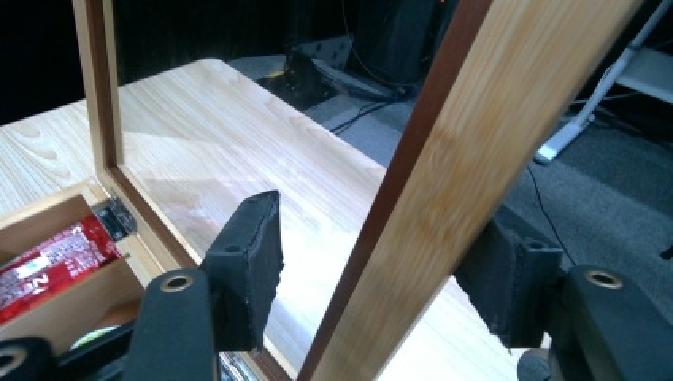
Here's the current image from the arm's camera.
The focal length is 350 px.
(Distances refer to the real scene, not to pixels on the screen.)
The segment joining point [648, 100] and point [21, 254] has a length of 86.1 in.
Seen from the camera, point [23, 224] lies at a depth of 8.5 in.
In this image, the depth of point [21, 254] is roughly 8.7 in.
Measured from the camera, the farther of point [640, 81] and point [153, 230] is point [640, 81].
The distance between the camera and point [16, 153] comes out to 13.8 in.
Relative to the camera, point [40, 124] sits at a depth of 15.1 in.
